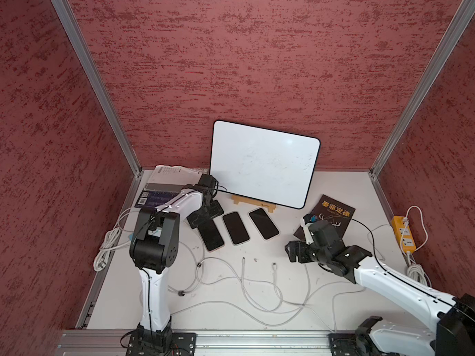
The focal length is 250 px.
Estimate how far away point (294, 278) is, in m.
0.892
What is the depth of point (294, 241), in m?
0.774
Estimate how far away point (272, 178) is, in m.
0.994
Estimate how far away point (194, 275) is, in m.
0.894
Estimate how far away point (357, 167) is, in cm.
127.2
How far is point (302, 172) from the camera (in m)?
0.955
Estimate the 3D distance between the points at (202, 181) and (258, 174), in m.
0.246
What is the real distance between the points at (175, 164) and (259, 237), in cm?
57.7
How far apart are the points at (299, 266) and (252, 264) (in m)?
0.173
